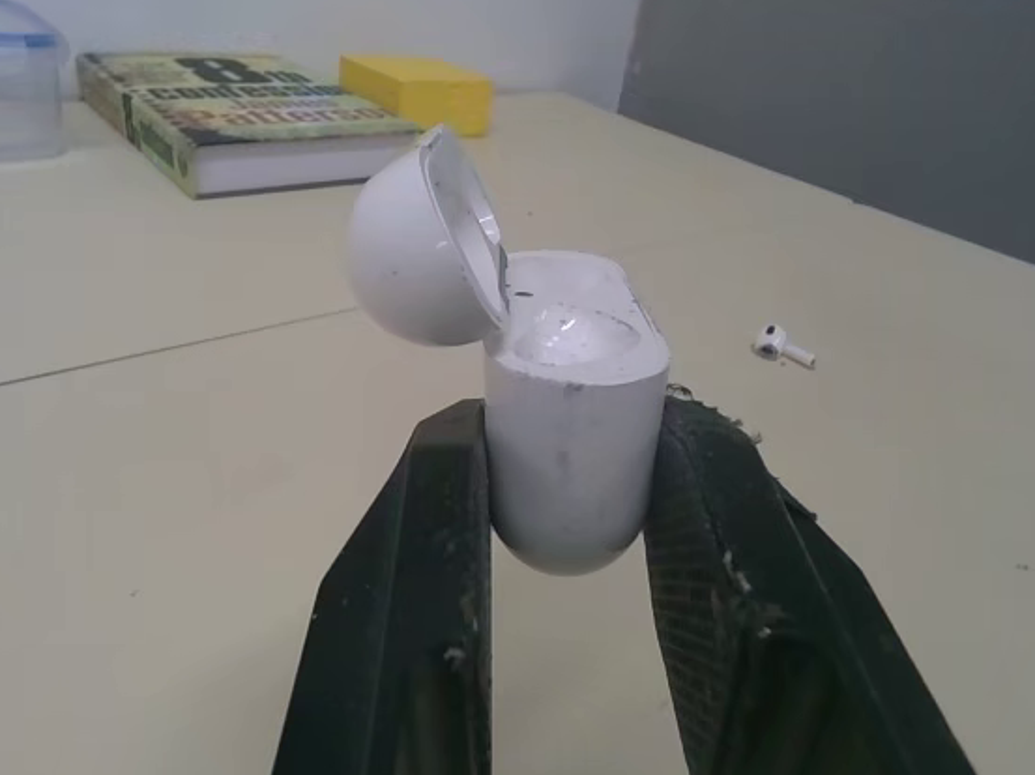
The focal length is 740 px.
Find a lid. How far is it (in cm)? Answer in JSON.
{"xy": [425, 253], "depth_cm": 7.3}
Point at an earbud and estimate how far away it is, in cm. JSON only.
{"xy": [772, 343], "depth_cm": 36.1}
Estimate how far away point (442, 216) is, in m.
0.073
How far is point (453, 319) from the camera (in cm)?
7.7
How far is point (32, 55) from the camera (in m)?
0.414
